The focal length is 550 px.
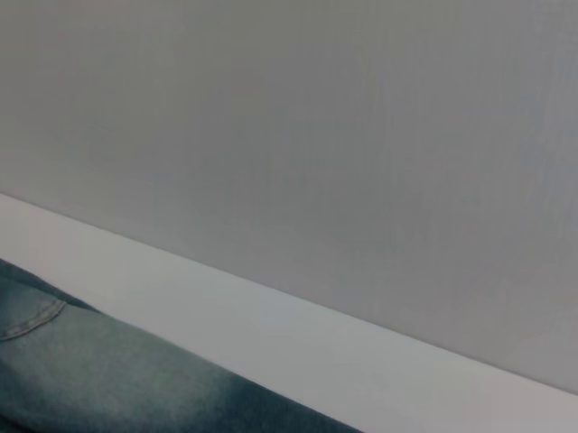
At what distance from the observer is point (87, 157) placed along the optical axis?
436mm

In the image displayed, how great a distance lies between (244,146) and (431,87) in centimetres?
12.8

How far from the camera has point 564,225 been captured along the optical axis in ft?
0.926

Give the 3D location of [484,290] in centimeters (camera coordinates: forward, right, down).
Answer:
(31.7, 10.9, 4.2)

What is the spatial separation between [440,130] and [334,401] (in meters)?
0.156

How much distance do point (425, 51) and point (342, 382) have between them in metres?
0.185

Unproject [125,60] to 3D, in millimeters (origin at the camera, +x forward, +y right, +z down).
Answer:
(378, -116, -108)

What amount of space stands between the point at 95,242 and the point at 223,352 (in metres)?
0.170

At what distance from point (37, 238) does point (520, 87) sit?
1.196 ft

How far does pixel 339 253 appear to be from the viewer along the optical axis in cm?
35.3

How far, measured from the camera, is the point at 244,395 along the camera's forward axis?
0.928ft

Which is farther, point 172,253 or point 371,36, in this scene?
point 172,253

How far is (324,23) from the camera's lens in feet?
0.975

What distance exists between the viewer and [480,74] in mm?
270

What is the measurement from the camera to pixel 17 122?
18.13 inches

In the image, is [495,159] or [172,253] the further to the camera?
[172,253]

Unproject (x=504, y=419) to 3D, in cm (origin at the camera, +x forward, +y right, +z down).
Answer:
(29.4, 11.1, 10.7)

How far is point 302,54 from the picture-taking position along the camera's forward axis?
31.0cm

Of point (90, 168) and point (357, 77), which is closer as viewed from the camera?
point (357, 77)

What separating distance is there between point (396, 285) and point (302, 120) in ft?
0.385

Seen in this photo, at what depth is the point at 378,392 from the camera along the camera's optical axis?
305 millimetres
